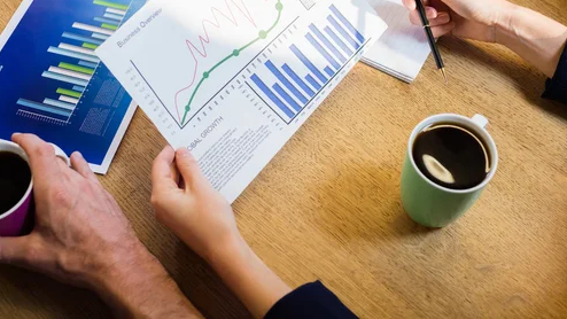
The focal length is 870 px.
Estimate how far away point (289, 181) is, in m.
0.899
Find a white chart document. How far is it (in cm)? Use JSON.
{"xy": [243, 45], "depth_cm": 94.0}
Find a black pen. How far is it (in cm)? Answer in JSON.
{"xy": [430, 37], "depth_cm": 97.2}
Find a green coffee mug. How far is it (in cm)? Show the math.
Position in the image: (434, 194)
Endpoints: (419, 223), (475, 115)
Size in pixels = sqrt((475 - 419)^2 + (223 - 115)^2) = 122 px
True size: about 11.6 cm
Depth = focal length * true size / size in pixels = 870 * 11.6 / 122 = 82.7 cm
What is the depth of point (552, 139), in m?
0.922
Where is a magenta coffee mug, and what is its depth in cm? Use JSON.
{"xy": [5, 219], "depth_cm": 81.0}
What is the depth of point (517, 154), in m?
0.912
